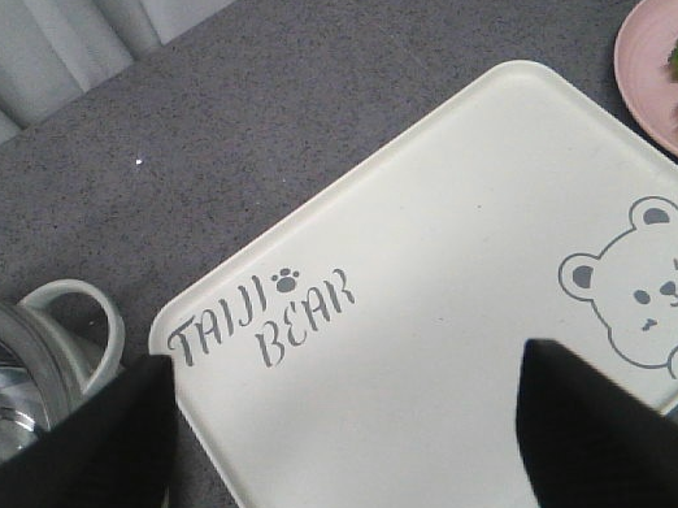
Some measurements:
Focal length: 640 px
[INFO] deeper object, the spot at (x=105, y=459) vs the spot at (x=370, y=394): the spot at (x=370, y=394)
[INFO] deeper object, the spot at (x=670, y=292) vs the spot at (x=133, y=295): the spot at (x=133, y=295)
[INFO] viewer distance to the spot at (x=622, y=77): 48.6 cm
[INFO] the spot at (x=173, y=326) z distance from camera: 47.5 cm
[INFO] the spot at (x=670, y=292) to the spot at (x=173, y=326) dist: 34.5 cm
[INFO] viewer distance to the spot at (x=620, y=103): 50.2 cm
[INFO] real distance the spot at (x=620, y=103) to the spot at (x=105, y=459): 50.5 cm
